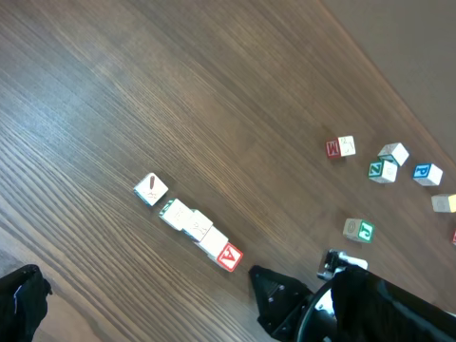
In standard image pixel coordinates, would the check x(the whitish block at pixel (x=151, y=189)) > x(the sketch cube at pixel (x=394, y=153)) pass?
No.
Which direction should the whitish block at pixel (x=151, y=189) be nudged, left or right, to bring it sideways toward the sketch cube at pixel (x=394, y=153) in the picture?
Right.
